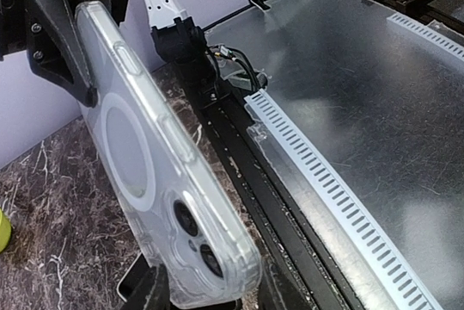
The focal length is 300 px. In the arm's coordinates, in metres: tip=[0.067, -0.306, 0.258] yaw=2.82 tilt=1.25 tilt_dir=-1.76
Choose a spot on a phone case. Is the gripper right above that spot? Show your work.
Phone case: pixel (186, 225)
Where the gripper would land: (213, 277)
Error right in the image ≈ -0.005 m
Error up in the image ≈ 0.016 m
Image right, in the arm's axes = (cos(yaw), sin(yaw)) = (cos(2.82), sin(2.82)) = (-0.949, 0.316)
Image up, in the arm's axes = (-sin(yaw), cos(yaw)) = (-0.316, -0.949)
Move = error right × image right + error up × image up = -0.005 × (-0.949, 0.316) + 0.016 × (-0.316, -0.949) = (0.000, -0.017) m
Target = tip + move = (0.067, -0.306) + (0.000, -0.017) = (0.067, -0.323) m
Length of the move = √(0.000² + (-0.017)²) = 0.017 m
Lined up (within 0.02 m)? 0.017 < 0.02, so yes
